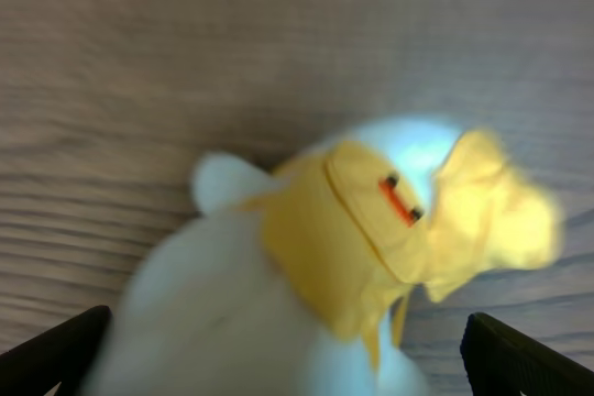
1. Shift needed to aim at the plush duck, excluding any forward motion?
right by 28 mm, up by 31 mm
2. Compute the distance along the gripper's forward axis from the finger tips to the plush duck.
8 mm
